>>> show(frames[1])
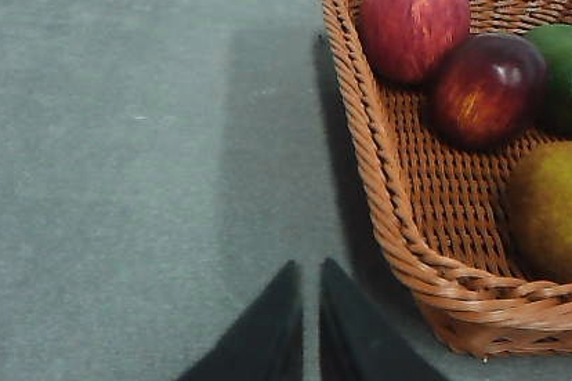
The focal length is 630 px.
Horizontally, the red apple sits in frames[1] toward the right.
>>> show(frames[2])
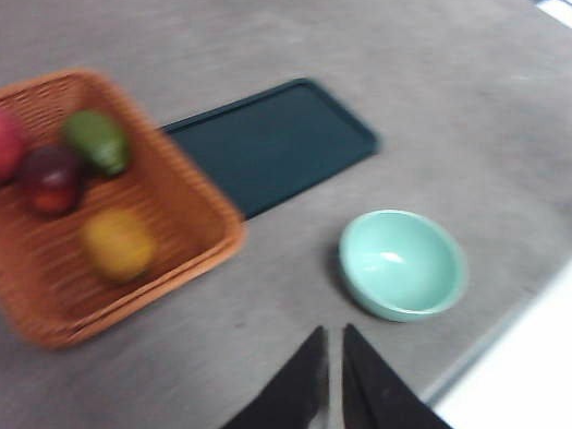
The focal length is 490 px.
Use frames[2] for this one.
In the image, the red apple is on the left.
